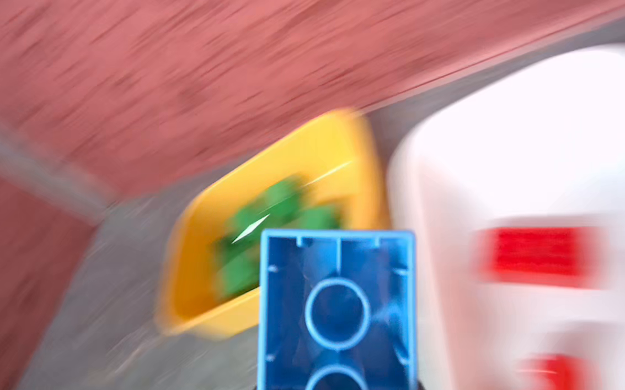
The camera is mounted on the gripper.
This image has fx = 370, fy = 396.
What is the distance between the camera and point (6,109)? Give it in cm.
About 64.2 centimeters.

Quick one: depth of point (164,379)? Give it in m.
Around 0.423 meters.

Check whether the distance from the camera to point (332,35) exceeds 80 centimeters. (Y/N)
N

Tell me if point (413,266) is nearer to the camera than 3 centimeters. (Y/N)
N

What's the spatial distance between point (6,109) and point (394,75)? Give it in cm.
About 63.8 centimeters.

